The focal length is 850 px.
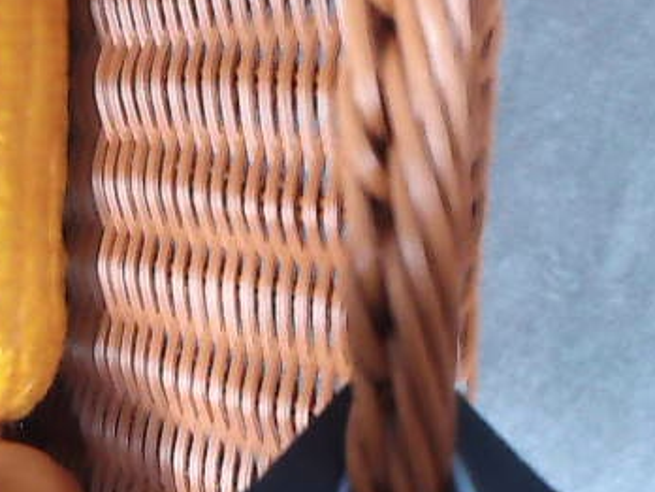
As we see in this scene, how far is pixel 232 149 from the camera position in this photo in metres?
0.188

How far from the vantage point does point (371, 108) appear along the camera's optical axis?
94mm

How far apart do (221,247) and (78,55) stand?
2.66 inches

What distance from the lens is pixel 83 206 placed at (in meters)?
0.222

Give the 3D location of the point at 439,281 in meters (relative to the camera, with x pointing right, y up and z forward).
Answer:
(0.013, -0.004, 0.096)

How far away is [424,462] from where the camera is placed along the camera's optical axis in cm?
10.0

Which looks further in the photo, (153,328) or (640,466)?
(640,466)

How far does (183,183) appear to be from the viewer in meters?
0.198

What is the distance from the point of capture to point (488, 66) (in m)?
0.101

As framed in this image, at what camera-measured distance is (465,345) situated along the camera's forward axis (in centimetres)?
13.7

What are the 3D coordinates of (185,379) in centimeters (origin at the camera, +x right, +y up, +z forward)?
(-3.3, -3.1, 20.2)

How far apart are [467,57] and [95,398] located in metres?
0.164

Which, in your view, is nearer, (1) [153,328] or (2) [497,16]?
(2) [497,16]

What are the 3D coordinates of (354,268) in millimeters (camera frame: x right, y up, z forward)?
(3, -3, 98)

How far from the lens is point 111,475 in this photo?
0.727ft

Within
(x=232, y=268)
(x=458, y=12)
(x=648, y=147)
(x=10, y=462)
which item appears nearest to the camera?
(x=458, y=12)

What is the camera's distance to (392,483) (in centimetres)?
9.9

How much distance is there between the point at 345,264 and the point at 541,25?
21.1cm

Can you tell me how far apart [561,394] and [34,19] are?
20.1cm

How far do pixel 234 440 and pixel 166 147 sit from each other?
0.069m

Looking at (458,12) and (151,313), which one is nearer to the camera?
(458,12)

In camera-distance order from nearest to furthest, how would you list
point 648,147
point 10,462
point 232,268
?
1. point 232,268
2. point 10,462
3. point 648,147
